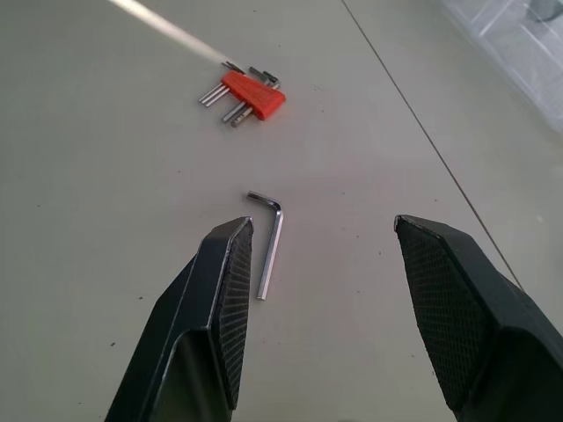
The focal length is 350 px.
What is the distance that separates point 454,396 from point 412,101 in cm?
32.6

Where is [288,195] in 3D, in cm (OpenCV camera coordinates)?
(0.7, -1.1, 24.2)

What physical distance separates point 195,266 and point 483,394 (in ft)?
0.19

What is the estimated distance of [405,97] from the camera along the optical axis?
1.128 ft

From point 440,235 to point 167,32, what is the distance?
0.29m

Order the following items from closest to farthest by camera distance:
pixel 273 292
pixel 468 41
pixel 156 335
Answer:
pixel 156 335, pixel 273 292, pixel 468 41

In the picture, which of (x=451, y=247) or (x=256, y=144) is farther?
(x=256, y=144)

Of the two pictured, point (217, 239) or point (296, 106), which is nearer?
point (217, 239)

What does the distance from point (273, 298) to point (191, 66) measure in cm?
19.7

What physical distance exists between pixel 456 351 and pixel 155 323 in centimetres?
5.7

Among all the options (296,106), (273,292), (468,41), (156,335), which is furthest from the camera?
(468,41)

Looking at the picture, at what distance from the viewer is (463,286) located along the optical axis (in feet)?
0.21

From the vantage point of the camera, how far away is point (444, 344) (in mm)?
72

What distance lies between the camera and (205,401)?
0.210ft

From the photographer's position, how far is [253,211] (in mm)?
228

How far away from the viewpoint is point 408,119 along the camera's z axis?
1.072ft

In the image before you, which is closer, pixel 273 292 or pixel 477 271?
pixel 477 271

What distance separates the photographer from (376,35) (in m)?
0.38

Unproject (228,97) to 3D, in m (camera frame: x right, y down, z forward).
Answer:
(-0.039, -0.090, 0.274)

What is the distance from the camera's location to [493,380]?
6.1 cm

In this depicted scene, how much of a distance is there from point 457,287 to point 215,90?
24.6 cm

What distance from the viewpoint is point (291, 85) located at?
30.3 centimetres

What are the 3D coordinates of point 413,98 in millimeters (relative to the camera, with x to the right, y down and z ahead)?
(135, -113, 346)
